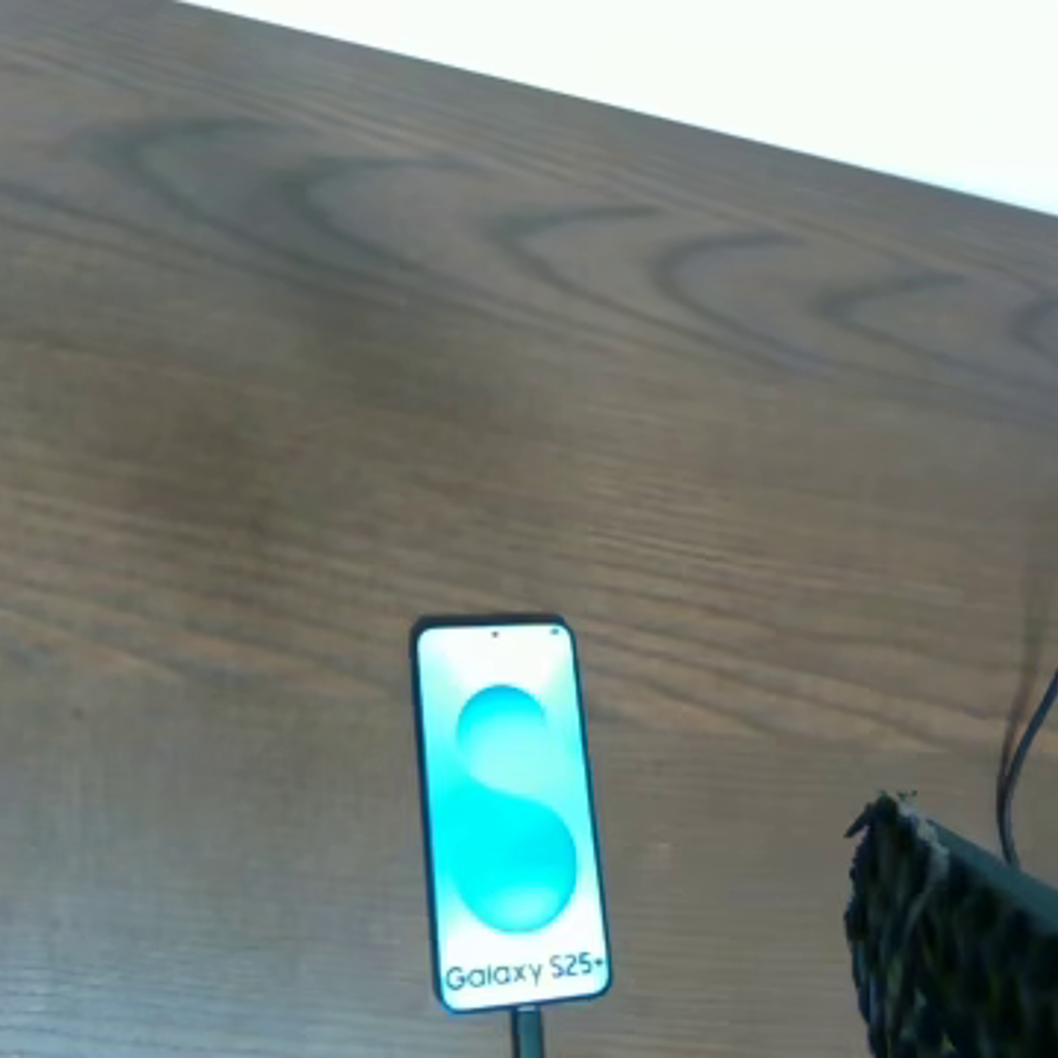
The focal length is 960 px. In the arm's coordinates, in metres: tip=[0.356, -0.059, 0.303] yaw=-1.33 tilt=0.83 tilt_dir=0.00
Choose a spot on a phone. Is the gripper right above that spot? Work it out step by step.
Phone: at (506, 803)
Spot straight below the gripper: (208, 866)
Error right in the picture ≈ 0.125 m
Error up in the picture ≈ 0.026 m
Picture right, in the arm's axes = (cos(yaw), sin(yaw)) = (cos(-1.33), sin(-1.33)) = (0.238, -0.971)
Picture up, in the arm's axes = (-sin(yaw), cos(yaw)) = (0.971, 0.238)
Move = error right × picture right + error up × picture up = 0.125 × (0.238, -0.971) + 0.026 × (0.971, 0.238) = (0.055, -0.115) m
Target = tip + move = (0.356, -0.059) + (0.055, -0.115) = (0.411, -0.174) m
Length of the move = √(0.055² + (-0.115)²) = 0.127 m
Lined up (within 0.02 m)? 0.127 ≥ 0.02, so no
